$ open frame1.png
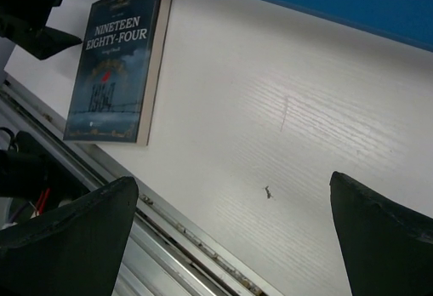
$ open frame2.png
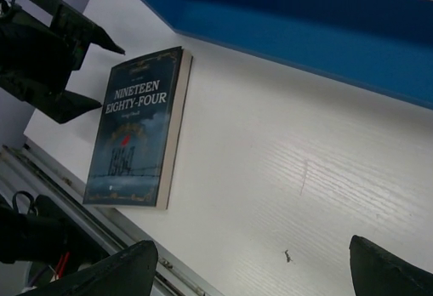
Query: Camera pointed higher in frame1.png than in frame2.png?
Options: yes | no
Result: no
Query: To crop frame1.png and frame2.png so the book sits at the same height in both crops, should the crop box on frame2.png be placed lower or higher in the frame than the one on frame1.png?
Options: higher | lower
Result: lower
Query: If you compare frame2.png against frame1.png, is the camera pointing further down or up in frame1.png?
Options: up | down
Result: down
